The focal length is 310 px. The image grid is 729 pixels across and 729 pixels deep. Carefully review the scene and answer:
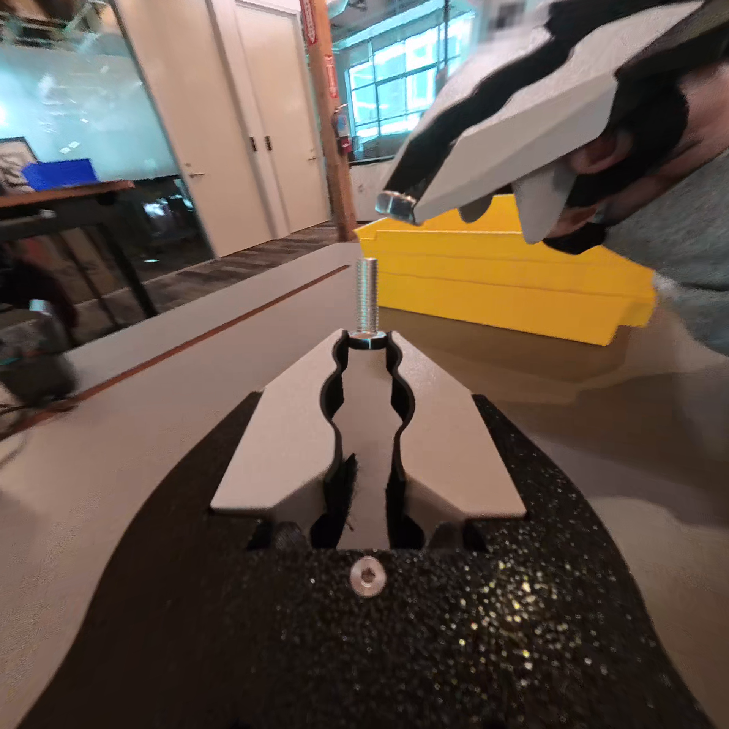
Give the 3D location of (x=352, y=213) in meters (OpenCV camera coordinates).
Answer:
(-0.145, -1.772, 3.582)

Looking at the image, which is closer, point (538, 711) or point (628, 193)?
point (538, 711)

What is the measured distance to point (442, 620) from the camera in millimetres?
45

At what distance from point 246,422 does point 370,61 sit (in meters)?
6.64

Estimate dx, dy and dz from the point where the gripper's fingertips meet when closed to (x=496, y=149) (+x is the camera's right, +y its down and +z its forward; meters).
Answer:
(0.041, -0.052, -0.057)

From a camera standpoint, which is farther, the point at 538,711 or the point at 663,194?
the point at 663,194

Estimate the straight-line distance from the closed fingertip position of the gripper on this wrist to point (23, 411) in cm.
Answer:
39.7

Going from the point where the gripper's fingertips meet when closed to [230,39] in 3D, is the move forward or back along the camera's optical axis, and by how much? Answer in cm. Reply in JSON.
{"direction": "forward", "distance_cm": 316.0}

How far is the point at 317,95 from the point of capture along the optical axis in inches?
117.45

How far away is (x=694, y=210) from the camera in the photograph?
0.15 metres

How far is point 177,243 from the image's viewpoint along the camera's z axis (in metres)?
3.51

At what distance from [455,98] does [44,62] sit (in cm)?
415.3

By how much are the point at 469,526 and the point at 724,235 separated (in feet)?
0.65

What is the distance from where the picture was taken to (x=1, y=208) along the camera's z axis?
106.1cm

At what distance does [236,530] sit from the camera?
0.06m

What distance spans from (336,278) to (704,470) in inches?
19.85

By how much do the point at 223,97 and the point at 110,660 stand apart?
483.0 centimetres

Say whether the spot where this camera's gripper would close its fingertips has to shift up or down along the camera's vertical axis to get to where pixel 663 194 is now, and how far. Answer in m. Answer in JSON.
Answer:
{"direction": "up", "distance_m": 0.071}

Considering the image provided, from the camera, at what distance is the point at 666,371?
9.76 inches

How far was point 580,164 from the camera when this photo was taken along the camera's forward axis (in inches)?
4.58

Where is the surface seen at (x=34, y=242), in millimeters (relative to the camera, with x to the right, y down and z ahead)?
(-2858, -1057, 2648)

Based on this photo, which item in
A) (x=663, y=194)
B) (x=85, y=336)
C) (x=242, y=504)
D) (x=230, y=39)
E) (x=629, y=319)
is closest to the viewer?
(x=242, y=504)

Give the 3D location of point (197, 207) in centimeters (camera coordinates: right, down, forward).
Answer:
(-188.6, -177.4, 345.6)

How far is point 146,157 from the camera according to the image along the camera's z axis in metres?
3.08

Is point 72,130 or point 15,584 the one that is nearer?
point 15,584

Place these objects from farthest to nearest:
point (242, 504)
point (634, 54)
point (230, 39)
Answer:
point (230, 39)
point (634, 54)
point (242, 504)

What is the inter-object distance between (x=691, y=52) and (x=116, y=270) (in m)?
4.18
